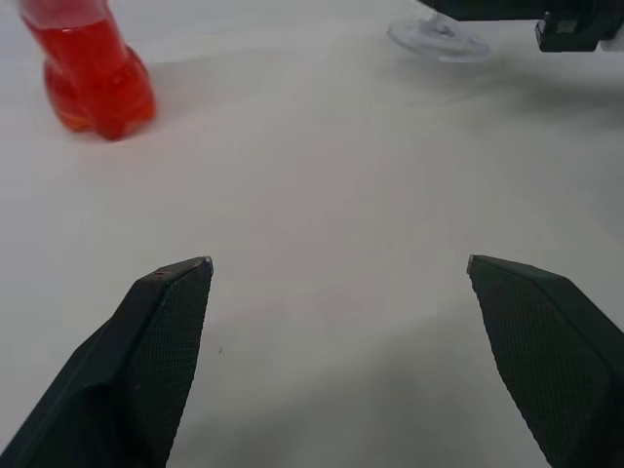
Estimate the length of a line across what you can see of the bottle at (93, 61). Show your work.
True size ≈ 4.9 cm
Endpoints: (44, 78), (132, 48)
Size in pixels = sqrt((132 - 44)^2 + (78 - 48)^2) = 93 px
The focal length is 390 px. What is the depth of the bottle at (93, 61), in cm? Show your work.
Distance from the camera = focal length * true size / size in pixels = 390 * 4.9 / 93 = 20.5 cm
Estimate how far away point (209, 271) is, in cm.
10.2
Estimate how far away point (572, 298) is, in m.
0.07
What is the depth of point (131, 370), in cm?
6.0
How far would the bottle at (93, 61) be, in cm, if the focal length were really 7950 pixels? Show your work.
Distance from the camera = focal length * true size / size in pixels = 7950 * 4.9 / 93 = 418.9 cm
